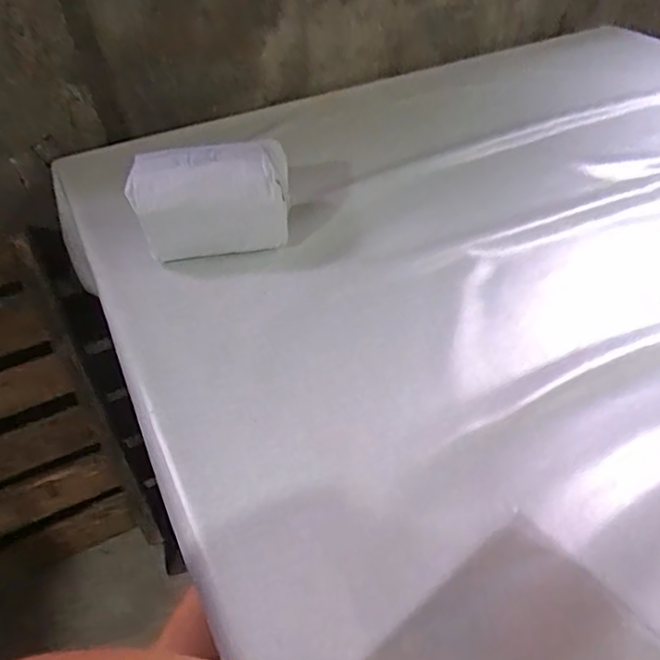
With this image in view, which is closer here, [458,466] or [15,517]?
[458,466]

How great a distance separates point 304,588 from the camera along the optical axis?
1.354ft

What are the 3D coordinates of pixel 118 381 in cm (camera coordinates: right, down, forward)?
(-45.6, 11.1, 122.1)

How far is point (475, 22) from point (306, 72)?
1.318ft

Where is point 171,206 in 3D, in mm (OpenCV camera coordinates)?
(-181, -141, 645)

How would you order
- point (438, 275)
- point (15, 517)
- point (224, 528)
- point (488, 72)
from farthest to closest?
point (15, 517)
point (488, 72)
point (438, 275)
point (224, 528)

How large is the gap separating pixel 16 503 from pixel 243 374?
0.849 metres

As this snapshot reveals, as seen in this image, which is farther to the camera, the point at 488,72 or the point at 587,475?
the point at 488,72

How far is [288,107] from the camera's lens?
3.243ft

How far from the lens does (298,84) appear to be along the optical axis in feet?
3.537

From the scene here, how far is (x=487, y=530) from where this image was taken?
43.6cm

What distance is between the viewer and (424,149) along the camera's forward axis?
0.867 metres

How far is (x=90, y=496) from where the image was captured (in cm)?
120.6

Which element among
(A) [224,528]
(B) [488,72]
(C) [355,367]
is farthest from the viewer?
(B) [488,72]

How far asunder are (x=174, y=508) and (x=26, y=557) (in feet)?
3.112

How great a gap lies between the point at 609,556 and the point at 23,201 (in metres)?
0.975

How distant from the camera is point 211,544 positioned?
0.435 metres

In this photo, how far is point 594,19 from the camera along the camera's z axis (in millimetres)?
1275

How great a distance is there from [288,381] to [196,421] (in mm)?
94

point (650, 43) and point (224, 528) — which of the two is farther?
point (650, 43)

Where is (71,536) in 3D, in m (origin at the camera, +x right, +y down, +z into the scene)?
(-0.553, 0.441, 1.214)

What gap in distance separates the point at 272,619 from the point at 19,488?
944mm

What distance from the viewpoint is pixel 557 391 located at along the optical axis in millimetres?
539
